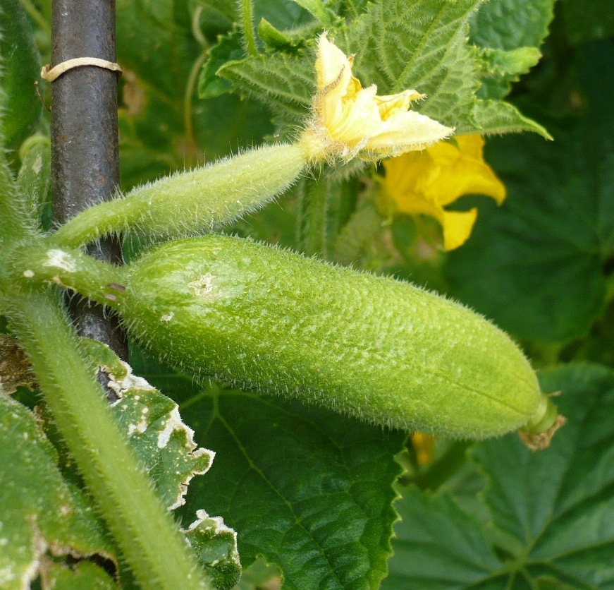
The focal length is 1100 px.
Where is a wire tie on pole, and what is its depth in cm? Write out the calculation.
Pixel: (76, 63)
Endpoints: (40, 71), (118, 63)
Size in the image = √((118 - 40)² + (71 - 63)²) = 78 px
Real size ≈ 1.8 cm
Distance = focal length × real size / size in the image = 1100 × 1.8 / 78 = 25.4 cm
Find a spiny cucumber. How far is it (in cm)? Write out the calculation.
Pixel: (331, 337)
Endpoints: (127, 281), (550, 401)
Size in the image = √((550 - 127)² + (401 - 281)²) = 440 px
Real size ≈ 10.1 cm
Distance = focal length × real size / size in the image = 1100 × 10.1 / 440 = 25.2 cm
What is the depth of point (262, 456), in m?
0.287
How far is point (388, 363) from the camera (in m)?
0.255
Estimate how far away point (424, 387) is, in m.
0.259
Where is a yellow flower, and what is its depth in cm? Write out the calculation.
Pixel: (363, 115)
Endpoints: (318, 92), (426, 146)
Size in the image = √((426 - 318)² + (146 - 92)²) = 121 px
Real size ≈ 2.8 cm
Distance = focal length × real size / size in the image = 1100 × 2.8 / 121 = 25.5 cm
